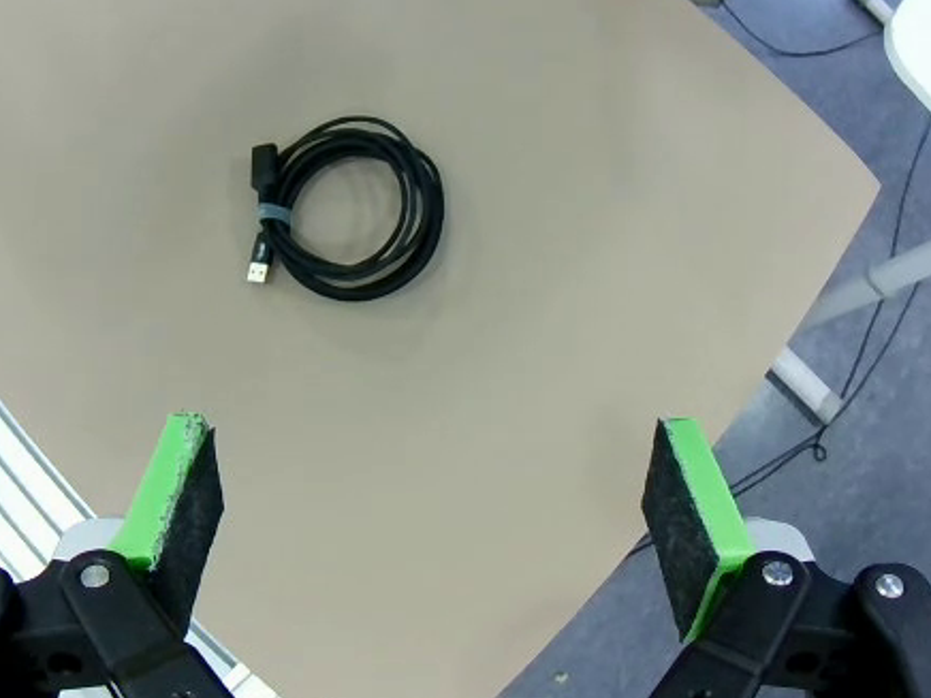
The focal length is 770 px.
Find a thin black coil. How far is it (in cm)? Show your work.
Pixel: (417, 218)
Edges: (256, 207), (442, 211)
Apparent size = sqrt((442 - 256)**2 + (211 - 207)**2) = 186 px
True size ~ 12.4 cm
Distance from the camera = focal length * true size / apparent size = 770 * 12.4 / 186 = 51.3 cm
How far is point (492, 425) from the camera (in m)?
0.496
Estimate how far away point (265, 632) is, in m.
0.445
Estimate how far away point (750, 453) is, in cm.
140.5
